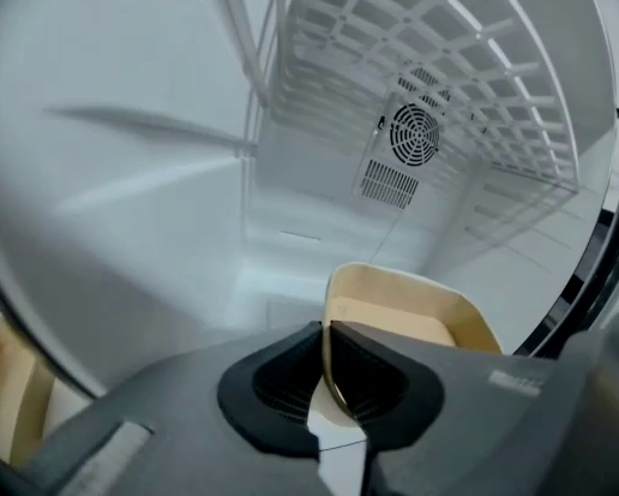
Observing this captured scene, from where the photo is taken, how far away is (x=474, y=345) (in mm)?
126

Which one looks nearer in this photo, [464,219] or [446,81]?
[446,81]

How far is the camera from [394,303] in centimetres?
15.6

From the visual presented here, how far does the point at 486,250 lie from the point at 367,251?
201 millimetres

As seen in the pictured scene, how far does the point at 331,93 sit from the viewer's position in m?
0.16

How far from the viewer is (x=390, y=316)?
6.01 inches

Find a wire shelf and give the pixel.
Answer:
(427, 61)

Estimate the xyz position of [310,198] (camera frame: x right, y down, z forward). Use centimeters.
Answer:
(0.0, -6.1, 22.0)

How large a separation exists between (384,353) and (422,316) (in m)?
0.12

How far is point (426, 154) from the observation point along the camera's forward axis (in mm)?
197

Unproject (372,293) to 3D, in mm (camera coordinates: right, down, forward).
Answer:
(56, 42, 154)

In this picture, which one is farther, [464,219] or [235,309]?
[464,219]

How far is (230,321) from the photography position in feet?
0.57

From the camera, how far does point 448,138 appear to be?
0.19 meters

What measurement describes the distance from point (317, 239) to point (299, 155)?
113mm

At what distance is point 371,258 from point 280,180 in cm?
18.4

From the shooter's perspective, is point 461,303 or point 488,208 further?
point 488,208

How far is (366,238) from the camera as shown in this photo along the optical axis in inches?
10.33
